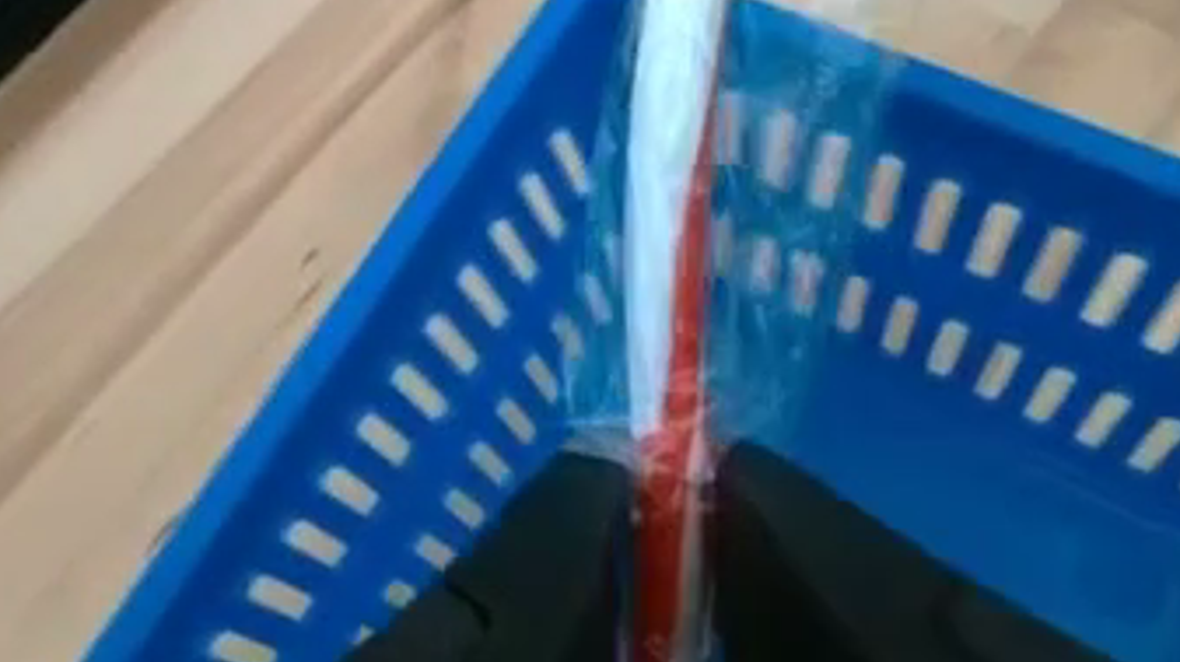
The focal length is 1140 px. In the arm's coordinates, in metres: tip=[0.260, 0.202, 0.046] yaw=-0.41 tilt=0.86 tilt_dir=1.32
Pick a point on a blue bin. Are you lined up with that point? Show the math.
Blue bin: pixel (1122, 415)
Going straight down, the gripper lands at: (671, 498)
Gap right in the picture ≈ 0.053 m
Gap up in the picture ≈ 0.020 m
Picture right, in the arm's axes = (cos(yaw), sin(yaw)) = (cos(-0.41), sin(-0.41)) = (0.917, -0.399)
Picture up, in the arm's axes = (-sin(yaw), cos(yaw)) = (0.399, 0.917)
Move = gap right × picture right + gap up × picture up = 0.053 × (0.917, -0.399) + 0.020 × (0.399, 0.917) = (0.057, -0.003) m
Target = tip + move = (0.260, 0.202) + (0.057, -0.003) = (0.317, 0.199) m
Length of the move = √(0.057² + (-0.003)²) = 0.057 m
Lined up (within 0.02 m)? 0.057 ≥ 0.02, so no
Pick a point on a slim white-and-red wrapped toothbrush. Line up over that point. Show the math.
Slim white-and-red wrapped toothbrush: pixel (670, 323)
Going straight down, the gripper lands at: (671, 498)
Gap right in the picture ≈ 0.002 m
Gap up in the picture ≈ 0.014 m
Picture right, in the arm's axes = (cos(yaw), sin(yaw)) = (cos(-0.41), sin(-0.41)) = (0.917, -0.399)
Picture up, in the arm's axes = (-sin(yaw), cos(yaw)) = (0.399, 0.917)
Move = gap right × picture right + gap up × picture up = 0.002 × (0.917, -0.399) + 0.014 × (0.399, 0.917) = (0.007, 0.012) m
Target = tip + move = (0.260, 0.202) + (0.007, 0.012) = (0.267, 0.214) m
Length of the move = √(0.007² + 0.012²) = 0.014 m
Lined up before moving (within 0.02 m)? 0.014 < 0.02, so yes
